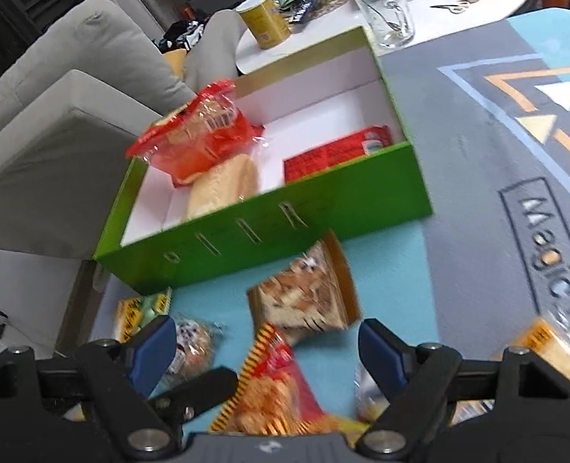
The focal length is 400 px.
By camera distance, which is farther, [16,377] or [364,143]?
[364,143]

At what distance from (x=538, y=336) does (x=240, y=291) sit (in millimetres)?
219

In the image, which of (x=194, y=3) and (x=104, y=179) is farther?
(x=194, y=3)

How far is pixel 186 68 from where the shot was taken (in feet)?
3.270

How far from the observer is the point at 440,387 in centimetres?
7.4

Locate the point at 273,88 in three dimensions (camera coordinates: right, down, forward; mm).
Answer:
(-12, -152, 409)

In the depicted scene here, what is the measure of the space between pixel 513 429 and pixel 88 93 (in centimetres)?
54.7

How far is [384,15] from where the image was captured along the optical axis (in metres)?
0.566

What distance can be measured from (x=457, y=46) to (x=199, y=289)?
0.362 m

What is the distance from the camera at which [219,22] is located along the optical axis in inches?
35.88

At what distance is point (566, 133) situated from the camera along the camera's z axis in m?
0.246

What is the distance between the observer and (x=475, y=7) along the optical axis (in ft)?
1.891

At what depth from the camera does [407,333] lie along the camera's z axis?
22.7 centimetres

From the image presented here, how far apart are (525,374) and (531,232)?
7.03 inches

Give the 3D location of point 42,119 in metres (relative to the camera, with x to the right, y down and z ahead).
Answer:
(-0.319, -0.149, 0.448)

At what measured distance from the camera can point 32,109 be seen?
462 mm

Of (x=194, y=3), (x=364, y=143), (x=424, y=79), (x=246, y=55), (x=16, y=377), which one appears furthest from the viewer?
(x=194, y=3)

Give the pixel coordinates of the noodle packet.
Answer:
(274, 387)
